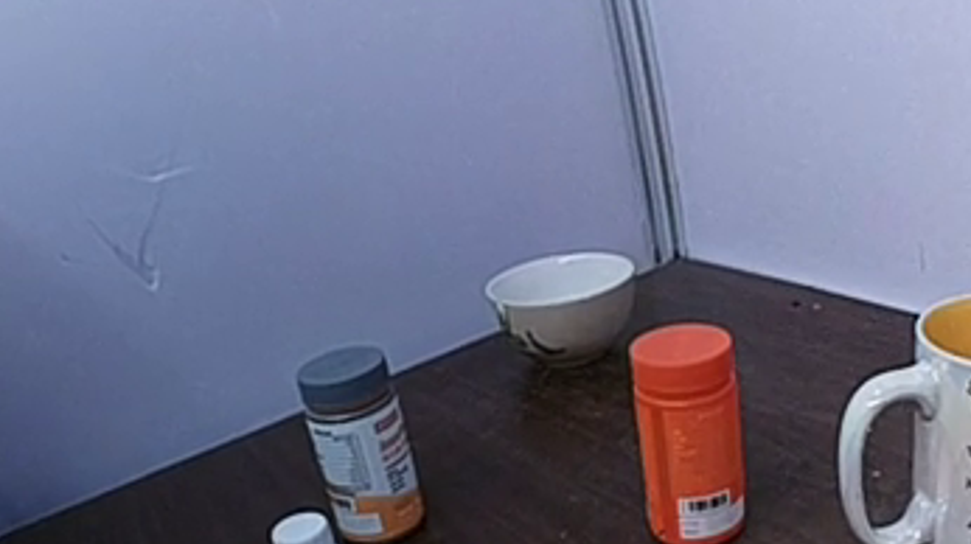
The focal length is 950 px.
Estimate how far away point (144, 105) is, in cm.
71.3
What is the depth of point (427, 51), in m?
0.805
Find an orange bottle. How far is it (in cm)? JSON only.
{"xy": [686, 382], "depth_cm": 43.8}
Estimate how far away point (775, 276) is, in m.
0.811
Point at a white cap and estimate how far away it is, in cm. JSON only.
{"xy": [304, 536], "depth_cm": 47.3}
